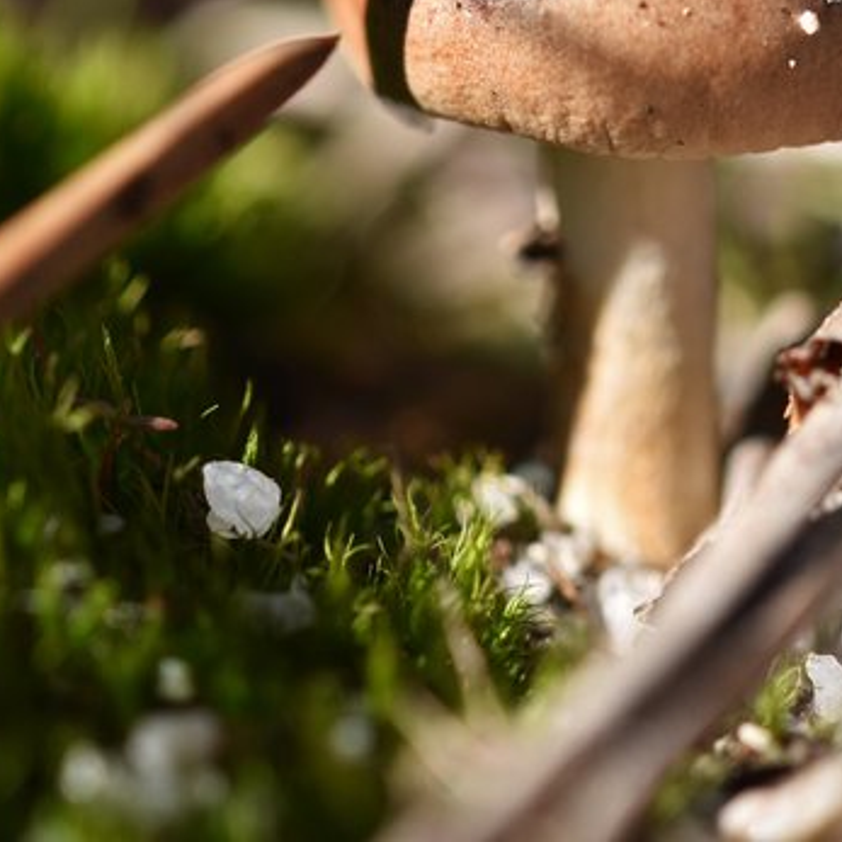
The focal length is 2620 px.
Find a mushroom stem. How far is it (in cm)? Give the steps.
Pixel: (636, 348)
Edges: (632, 163), (646, 561)
Apparent span = sqrt((646 - 632)^2 + (561 - 163)^2) = 398 px
True span ≈ 1.1 cm
Depth = focal length * true span / apparent span = 2620 * 1.1 / 398 = 7.2 cm
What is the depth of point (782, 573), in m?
0.05
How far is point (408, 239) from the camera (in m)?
0.10
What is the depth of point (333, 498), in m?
0.06
